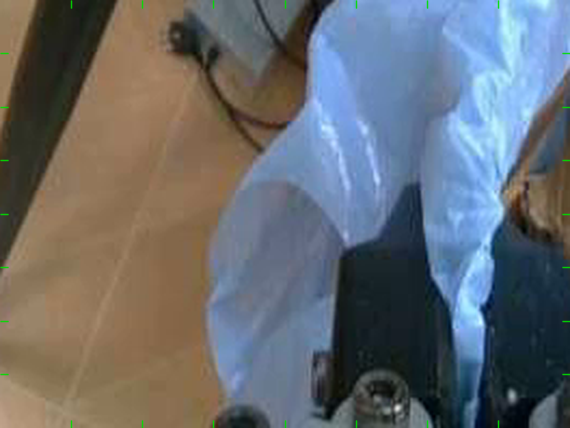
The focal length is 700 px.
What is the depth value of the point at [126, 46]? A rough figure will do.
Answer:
104 centimeters or so.
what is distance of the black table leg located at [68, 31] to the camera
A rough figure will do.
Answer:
Estimated at 50 centimeters.
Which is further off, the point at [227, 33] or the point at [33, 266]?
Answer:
The point at [227, 33].
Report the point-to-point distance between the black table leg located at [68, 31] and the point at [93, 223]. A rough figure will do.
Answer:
About 45 centimeters.
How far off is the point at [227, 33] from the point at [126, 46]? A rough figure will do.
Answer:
About 14 centimeters.
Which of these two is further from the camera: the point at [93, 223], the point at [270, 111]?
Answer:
The point at [270, 111] lies farther out.
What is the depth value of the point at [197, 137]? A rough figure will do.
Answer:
About 104 centimeters.
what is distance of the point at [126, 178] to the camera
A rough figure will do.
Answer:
Maybe 97 centimeters.
